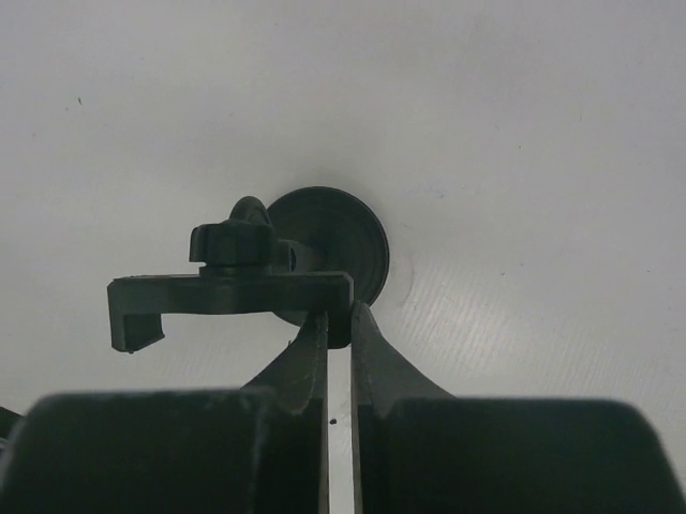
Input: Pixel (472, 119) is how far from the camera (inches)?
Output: 13.0 inches, roughly.
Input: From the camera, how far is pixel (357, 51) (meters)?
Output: It's about 0.337 meters away.
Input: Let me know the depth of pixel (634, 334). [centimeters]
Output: I'd say 31.8 centimeters.
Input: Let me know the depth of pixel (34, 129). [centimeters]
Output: Pixel (34, 129) sits about 35.8 centimeters away.
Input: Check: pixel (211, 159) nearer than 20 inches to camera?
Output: Yes
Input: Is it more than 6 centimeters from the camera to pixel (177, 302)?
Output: Yes
